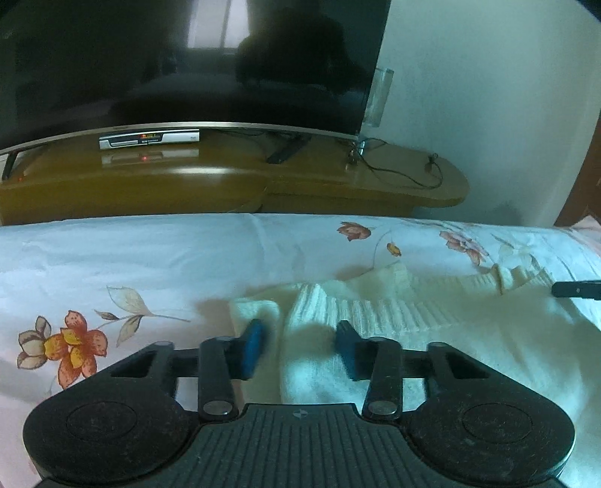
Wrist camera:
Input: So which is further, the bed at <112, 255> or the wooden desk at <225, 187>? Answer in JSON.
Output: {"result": "wooden desk"}
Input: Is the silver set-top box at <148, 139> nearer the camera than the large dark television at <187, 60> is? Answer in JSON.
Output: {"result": false}
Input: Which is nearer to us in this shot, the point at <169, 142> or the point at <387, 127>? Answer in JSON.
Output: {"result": "point at <169, 142>"}
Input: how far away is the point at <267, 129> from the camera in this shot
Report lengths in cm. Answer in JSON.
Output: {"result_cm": 60.2}
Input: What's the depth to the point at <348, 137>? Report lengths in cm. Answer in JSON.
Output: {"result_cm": 65.1}
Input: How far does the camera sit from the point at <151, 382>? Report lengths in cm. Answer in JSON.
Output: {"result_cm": 6.4}
